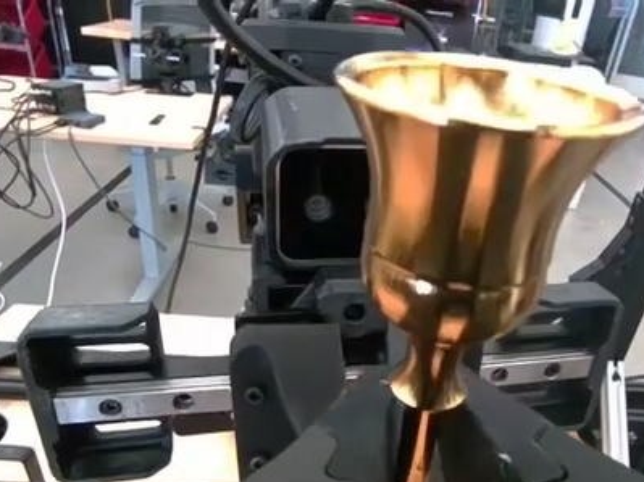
Query: how much distance between gripper fingers and the flared gold cup at 472,178
Answer in centimeters.
Result: Around 6.0 cm
